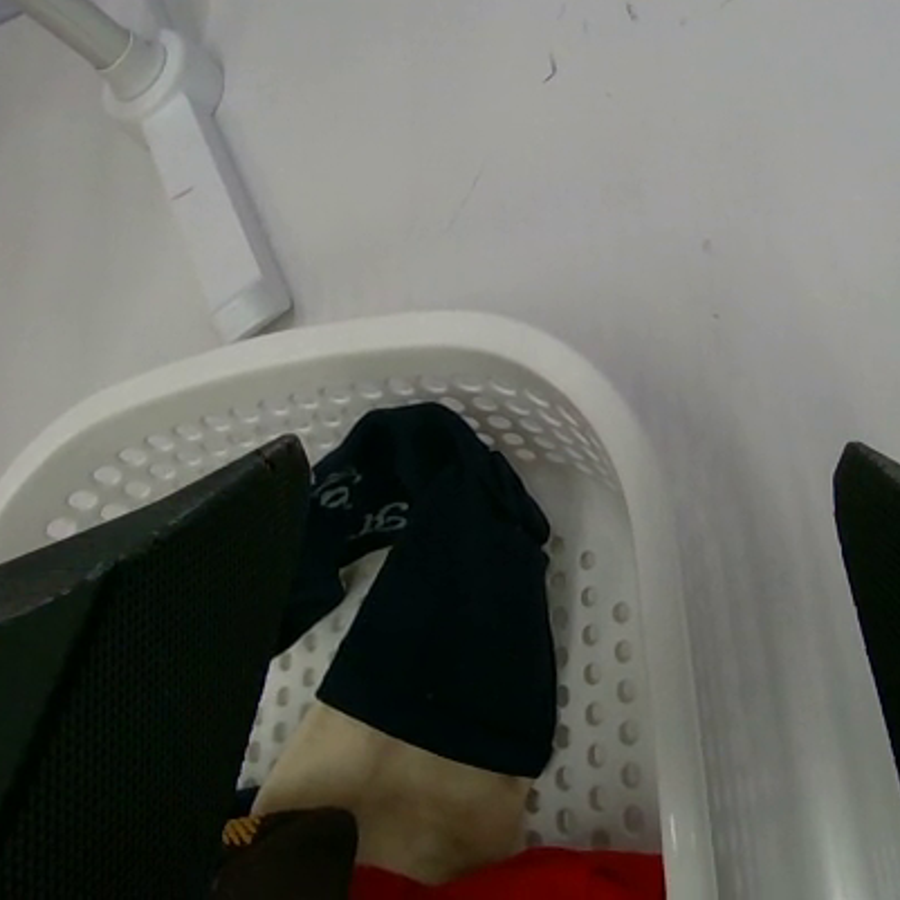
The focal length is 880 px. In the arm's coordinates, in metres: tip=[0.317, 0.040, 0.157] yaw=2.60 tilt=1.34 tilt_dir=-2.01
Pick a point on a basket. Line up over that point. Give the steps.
Basket: at (627, 472)
Spot straight below the gripper: (666, 542)
Error right in the picture: about -0.008 m
Error up in the picture: about 0.016 m
Picture right, in the arm's axes = (cos(yaw), sin(yaw)) = (cos(2.60), sin(2.60)) = (-0.857, 0.516)
Picture up, in the arm's axes = (-sin(yaw), cos(yaw)) = (-0.516, -0.857)
Move = error right * picture right + error up * picture up = -0.008 * (-0.857, 0.516) + 0.016 * (-0.516, -0.857) = (-0.001, -0.018) m
New position = tip + move = (0.317, 0.040) + (-0.001, -0.018) = (0.316, 0.022) m
Length of the move = sqrt((-0.001)^2 + (-0.018)^2) = 0.018 m
Lined up before moving (within 0.02 m)? 0.018 < 0.02, so yes
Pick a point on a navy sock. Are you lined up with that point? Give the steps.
Navy sock: at (434, 586)
Spot straight below the gripper: (666, 542)
Error right in the picture: about -0.074 m
Error up in the picture: about -0.001 m
Picture right, in the arm's axes = (cos(yaw), sin(yaw)) = (cos(2.60), sin(2.60)) = (-0.857, 0.516)
Picture up, in the arm's axes = (-sin(yaw), cos(yaw)) = (-0.516, -0.857)
Move = error right * picture right + error up * picture up = -0.074 * (-0.857, 0.516) + (-0.001) * (-0.516, -0.857) = (0.064, -0.037) m
New position = tip + move = (0.317, 0.040) + (0.064, -0.037) = (0.381, 0.003) m
Length of the move = sqrt(0.064^2 + (-0.037)^2) = 0.074 m
Lined up (within 0.02 m)? 0.074 >= 0.02, so no
